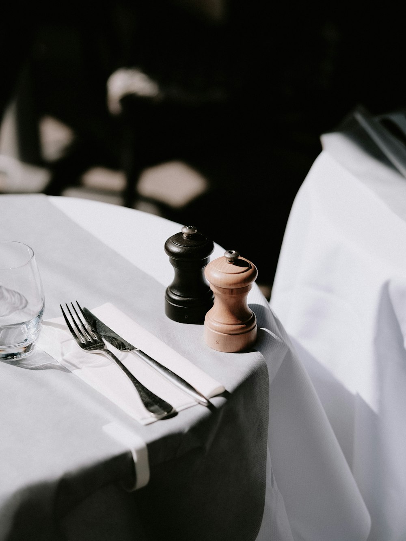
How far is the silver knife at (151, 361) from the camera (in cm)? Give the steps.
Opposite edges: (86, 317), (208, 406)
True size across the view ≈ 14.5 cm
Size in pixels = √((208 - 86)² + (406 - 317)²) = 151 px
Focal length ≈ 1170 px
Distance from the camera = focal length × true size / size in pixels = 1170 × 14.5 / 151 = 112.4 cm
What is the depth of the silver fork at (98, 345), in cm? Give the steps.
Opposite edges: (60, 305), (163, 418)
True size across the view ≈ 14.7 cm
Size in pixels = √((163 - 60)² + (418 - 305)²) = 153 px
Distance from the camera = focal length × true size / size in pixels = 1170 × 14.7 / 153 = 112.4 cm
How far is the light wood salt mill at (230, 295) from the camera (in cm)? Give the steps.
Opposite edges: (231, 250), (230, 352)
True size across the view ≈ 9.9 cm
Size in pixels = √((231 - 230)² + (352 - 250)²) = 102 px
Distance from the camera = focal length × true size / size in pixels = 1170 × 9.9 / 102 = 113.6 cm
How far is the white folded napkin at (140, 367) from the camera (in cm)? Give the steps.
Opposite edges: (43, 321), (224, 389)
True size across the view ≈ 18.5 cm
Size in pixels = √((224 - 43)² + (389 - 321)²) = 193 px
Distance from the camera = focal length × true size / size in pixels = 1170 × 18.5 / 193 = 112.2 cm
